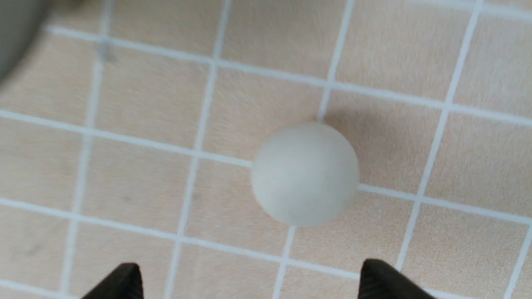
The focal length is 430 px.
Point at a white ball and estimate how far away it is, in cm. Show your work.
Location: (304, 178)
Endpoints: (251, 174), (358, 174)
Size in the image = 358 - 251 = 107 px
True size ~ 3.8 cm
Distance = focal length * true size / size in the image = 430 * 3.8 / 107 = 15.3 cm
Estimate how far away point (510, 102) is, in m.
0.175
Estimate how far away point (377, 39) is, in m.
0.174
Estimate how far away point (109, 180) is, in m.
0.192
